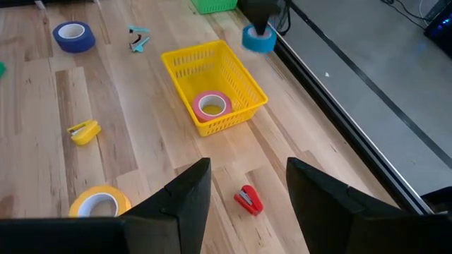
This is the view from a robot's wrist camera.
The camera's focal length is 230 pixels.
How far forward until the jaws are level with the pink tape roll in centimeters? Answer in a sentence.
Moving straight along its axis, the tool tip reaches the level of the pink tape roll after 27.1 cm.
how far do I still have to push forward to be even with the small red stapler @ (x=247, y=201)
Report lengths in centimeters. Answer in a sentence.
Along where the gripper points, the separation between its tips and the small red stapler @ (x=247, y=201) is 14.8 cm.
Which would be closer to the fingertips, the teal remover or the yellow stapler @ (x=83, y=132)? Answer in a sentence.
The hand is nearer to either the teal remover or the yellow stapler @ (x=83, y=132), and that one is the yellow stapler.
Should the end effector go left or right so it's aligned with the pink tape roll? Answer in a sentence.
With respect to the fingers, the pink tape roll is located on the left.
how far is the small red stapler @ (x=247, y=201) off the gripper line vertically in the hand cam
Report lengths in centimeters. Answer in a sentence.
To bring the jaws onto the small red stapler @ (x=247, y=201) vertically in the wrist view, the gripper should travel 13.8 cm down.
